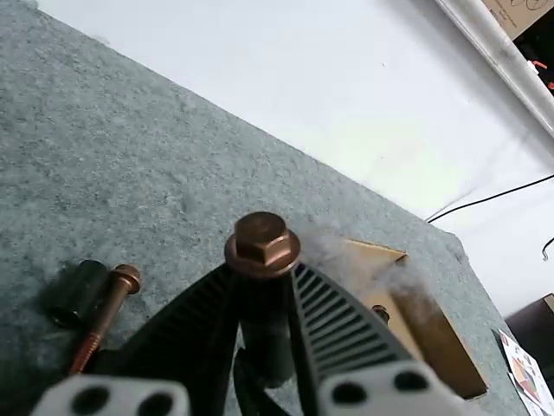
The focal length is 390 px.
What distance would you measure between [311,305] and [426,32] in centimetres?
44.5

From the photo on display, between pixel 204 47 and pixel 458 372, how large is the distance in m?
0.413

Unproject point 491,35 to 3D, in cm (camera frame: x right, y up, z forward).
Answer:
(25.6, 20.5, 46.5)

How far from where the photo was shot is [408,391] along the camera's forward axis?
0.075m

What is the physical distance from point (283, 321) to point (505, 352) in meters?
0.523

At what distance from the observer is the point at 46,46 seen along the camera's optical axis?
0.282 meters

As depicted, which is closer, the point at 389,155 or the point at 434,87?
the point at 434,87

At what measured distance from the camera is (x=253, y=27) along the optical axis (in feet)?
1.359

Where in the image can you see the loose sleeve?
(74,295)

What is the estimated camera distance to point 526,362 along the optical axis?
545mm

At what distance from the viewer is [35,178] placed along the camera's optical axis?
214 mm

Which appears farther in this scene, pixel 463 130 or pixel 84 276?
pixel 463 130

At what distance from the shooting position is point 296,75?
464 mm

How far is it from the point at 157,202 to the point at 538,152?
0.634 m

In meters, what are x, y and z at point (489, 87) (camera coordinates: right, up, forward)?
(0.285, 0.161, 0.523)

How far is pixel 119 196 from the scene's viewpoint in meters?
0.241

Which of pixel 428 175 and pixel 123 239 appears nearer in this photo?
pixel 123 239

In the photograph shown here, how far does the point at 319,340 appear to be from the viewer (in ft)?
0.298
